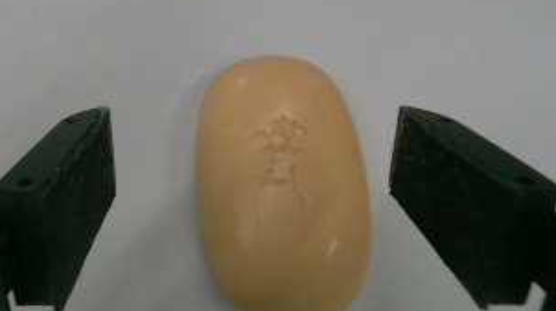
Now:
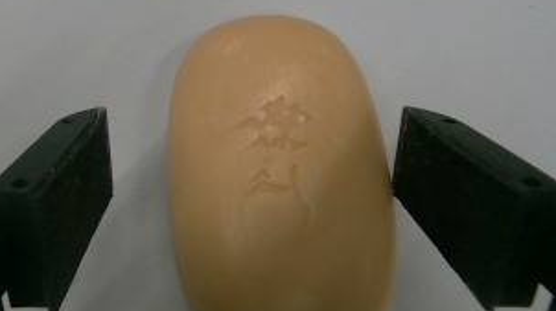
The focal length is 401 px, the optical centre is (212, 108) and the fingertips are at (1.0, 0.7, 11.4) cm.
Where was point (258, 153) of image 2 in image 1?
[267, 156]
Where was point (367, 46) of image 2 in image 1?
[350, 82]
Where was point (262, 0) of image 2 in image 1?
[268, 44]
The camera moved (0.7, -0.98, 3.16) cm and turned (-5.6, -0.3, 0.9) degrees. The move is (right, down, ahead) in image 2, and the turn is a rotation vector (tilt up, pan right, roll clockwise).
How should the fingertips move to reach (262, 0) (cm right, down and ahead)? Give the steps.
Match in image 1: (268, 44)
Lens distortion: small
Without the rotation = (268, 44) rotated by (5.6, 0.3, -0.9) degrees = (270, 2)
Parallax in x = 270 − 262 = 8 px, too small to triangulate
Depth by eye ≈ 14.2 cm
Right of the camera = (x − centre x) × depth ÷ focal length = (262 − 212) × 14.2 ÷ 401 = 1.8 cm
Down from the camera = (y − centre y) × depth ÷ focal length = (0 − 108) × 14.2 ÷ 401 = -3.8 cm
From the fingertips = (right, down, depth) − fingertips = (1.8, -3.8, 14.2) − (1.0, 0.7, 11.4) = (0.8, -4.5, 2.8) cm
Between the fingers? no
